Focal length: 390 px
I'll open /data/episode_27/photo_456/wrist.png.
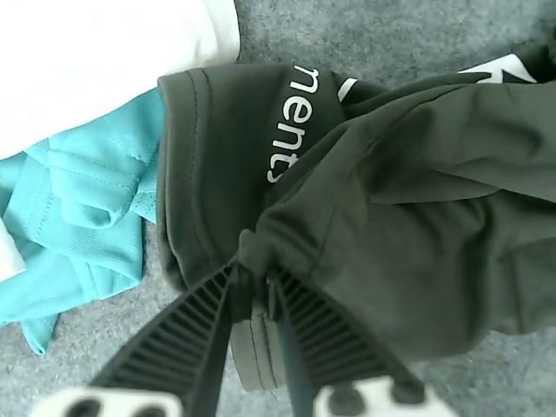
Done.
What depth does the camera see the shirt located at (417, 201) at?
Approximately 0.181 metres.

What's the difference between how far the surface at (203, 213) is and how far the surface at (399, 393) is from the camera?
Approximately 0.078 metres.

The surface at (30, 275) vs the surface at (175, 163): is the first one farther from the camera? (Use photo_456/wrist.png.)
Yes.

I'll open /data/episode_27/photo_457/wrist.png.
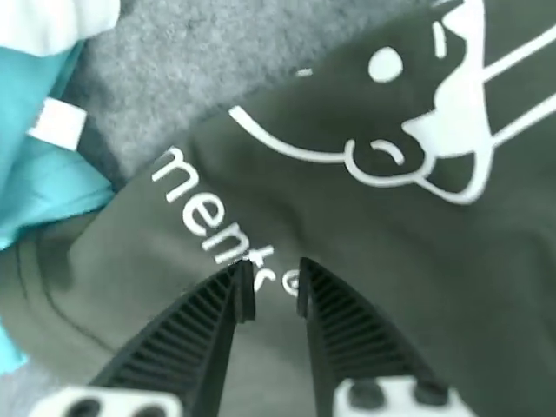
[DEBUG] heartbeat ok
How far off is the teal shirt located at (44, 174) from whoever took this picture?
Approximately 0.127 metres.

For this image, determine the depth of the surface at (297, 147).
Approximately 0.136 metres.

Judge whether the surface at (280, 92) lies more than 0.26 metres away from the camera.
No.

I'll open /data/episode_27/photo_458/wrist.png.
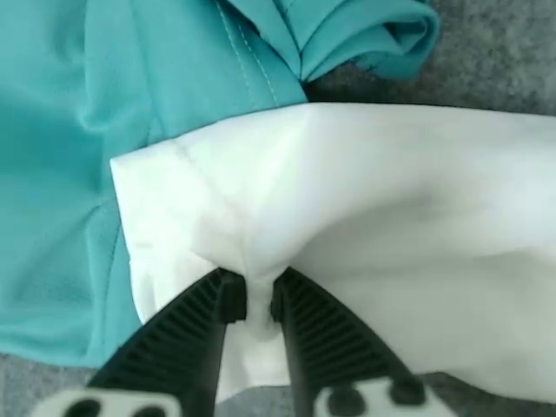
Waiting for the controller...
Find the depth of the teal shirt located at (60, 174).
Approximately 0.144 metres.

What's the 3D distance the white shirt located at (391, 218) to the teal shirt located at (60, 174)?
Approximately 0.118 metres.

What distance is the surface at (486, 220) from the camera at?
Approximately 0.128 metres.

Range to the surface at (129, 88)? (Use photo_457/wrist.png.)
Approximately 0.147 metres.

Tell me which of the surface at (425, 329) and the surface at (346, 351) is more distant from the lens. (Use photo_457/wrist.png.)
The surface at (425, 329).

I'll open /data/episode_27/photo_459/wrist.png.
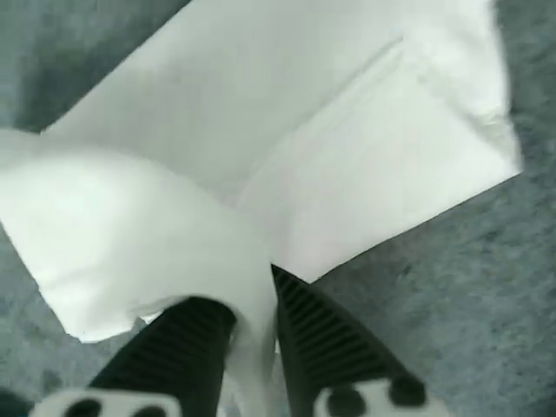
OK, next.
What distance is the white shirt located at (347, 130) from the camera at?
Approximately 0.179 metres.

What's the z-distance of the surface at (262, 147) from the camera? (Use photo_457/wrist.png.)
Approximately 0.137 metres.

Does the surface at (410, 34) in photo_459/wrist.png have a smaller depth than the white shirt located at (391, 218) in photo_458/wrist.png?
No.

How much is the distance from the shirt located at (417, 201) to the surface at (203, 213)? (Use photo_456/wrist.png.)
Approximately 0.097 metres.

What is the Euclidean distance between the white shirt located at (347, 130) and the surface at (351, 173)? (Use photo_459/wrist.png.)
Approximately 0.020 metres.

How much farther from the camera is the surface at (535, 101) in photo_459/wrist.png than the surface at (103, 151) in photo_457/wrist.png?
0.027 metres.

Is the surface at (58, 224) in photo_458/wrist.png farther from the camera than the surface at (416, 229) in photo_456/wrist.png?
No.

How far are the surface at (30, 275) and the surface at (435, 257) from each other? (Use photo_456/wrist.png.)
Approximately 0.203 metres.

